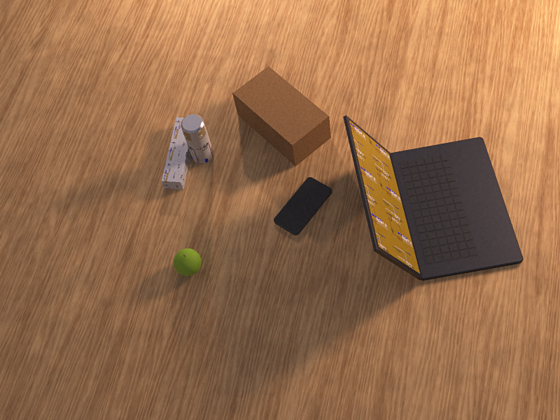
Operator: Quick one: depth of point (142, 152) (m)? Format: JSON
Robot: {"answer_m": 1.97}
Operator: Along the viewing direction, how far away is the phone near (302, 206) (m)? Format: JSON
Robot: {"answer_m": 1.84}
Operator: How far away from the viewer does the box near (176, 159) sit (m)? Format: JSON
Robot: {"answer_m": 1.91}
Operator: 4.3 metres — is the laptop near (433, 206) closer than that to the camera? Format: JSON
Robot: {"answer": true}
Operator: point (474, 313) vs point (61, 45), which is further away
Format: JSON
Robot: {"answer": "point (61, 45)"}
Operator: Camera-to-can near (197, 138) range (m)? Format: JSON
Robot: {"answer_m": 1.84}
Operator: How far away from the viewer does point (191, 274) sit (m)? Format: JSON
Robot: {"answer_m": 1.76}
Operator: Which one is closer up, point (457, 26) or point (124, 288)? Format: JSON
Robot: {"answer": "point (124, 288)"}
